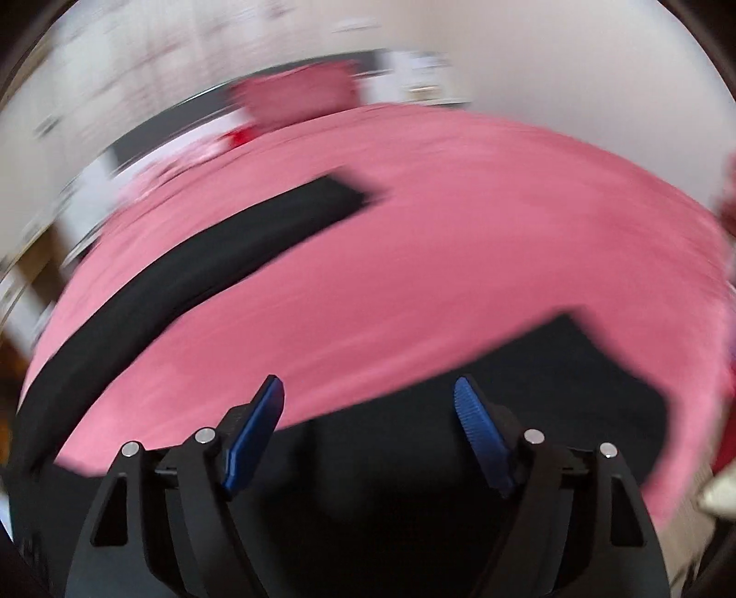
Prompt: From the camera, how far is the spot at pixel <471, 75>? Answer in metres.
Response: 1.355 m from the camera.

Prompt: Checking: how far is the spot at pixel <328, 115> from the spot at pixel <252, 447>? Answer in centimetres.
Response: It comes to 155.7 cm.

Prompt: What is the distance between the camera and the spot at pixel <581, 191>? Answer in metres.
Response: Its depth is about 0.354 m.

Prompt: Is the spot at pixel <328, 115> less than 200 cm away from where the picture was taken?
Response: yes

